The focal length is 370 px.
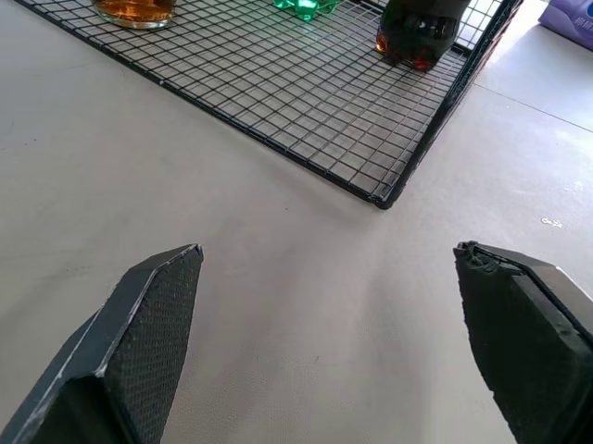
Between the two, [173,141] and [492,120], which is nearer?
[173,141]

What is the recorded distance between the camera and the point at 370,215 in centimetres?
17.6

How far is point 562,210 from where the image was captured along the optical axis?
213 millimetres

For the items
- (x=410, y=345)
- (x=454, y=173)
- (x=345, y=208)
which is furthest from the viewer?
(x=454, y=173)

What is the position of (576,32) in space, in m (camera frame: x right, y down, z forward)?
(0.345, -0.229, 0.439)

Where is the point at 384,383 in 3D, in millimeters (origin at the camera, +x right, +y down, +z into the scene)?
(31, 54, 121)

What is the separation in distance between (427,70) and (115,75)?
24.1 cm

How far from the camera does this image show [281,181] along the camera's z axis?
178 mm

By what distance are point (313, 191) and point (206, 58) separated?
4.94 inches

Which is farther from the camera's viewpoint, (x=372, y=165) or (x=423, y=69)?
(x=423, y=69)

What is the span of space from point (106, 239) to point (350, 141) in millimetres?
141

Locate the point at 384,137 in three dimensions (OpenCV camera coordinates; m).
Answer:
(0.057, -0.052, 0.226)

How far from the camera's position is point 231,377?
11.2 cm

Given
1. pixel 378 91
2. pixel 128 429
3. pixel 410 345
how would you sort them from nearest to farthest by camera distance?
pixel 128 429
pixel 410 345
pixel 378 91

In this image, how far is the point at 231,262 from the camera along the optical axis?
5.55 inches

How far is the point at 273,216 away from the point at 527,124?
23.8 centimetres

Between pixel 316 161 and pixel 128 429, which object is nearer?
pixel 128 429

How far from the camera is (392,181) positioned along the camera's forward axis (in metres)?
0.197

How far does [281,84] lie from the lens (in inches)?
9.39

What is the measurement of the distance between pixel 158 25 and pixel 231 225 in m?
0.172

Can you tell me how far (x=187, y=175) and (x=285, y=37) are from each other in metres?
0.182

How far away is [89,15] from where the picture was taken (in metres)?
0.236

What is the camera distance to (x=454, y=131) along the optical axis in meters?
0.248
